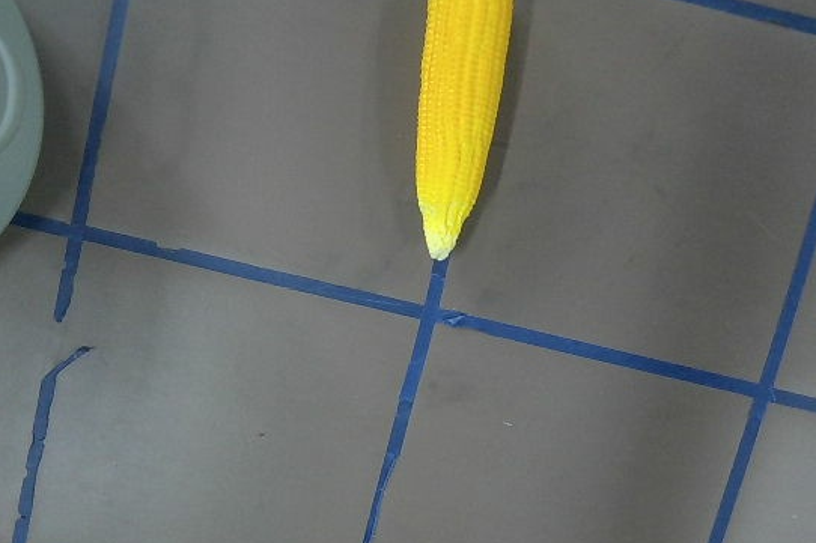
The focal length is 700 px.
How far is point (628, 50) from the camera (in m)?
0.45
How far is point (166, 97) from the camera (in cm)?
45.5
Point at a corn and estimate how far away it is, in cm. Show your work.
Pixel: (470, 15)
Opposite edges: (419, 116), (494, 124)
Span in the image = √((494 − 419)² + (124 − 116)²) = 75 px
Actual span ≈ 4.5 cm
Distance = focal length × actual span / span in the image = 700 × 4.5 / 75 = 42.0 cm
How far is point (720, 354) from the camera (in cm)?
47.5
